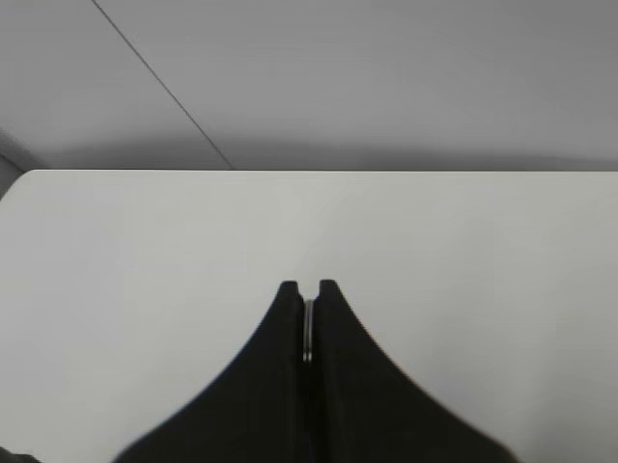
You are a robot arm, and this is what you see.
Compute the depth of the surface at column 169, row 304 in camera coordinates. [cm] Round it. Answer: about 41 cm
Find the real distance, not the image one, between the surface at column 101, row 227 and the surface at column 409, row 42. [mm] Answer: about 382 mm
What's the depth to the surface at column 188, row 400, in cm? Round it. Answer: about 35 cm
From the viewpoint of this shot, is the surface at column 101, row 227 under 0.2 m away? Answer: no
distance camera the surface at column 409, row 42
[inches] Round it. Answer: about 13 in
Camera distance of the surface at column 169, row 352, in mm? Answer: about 382 mm
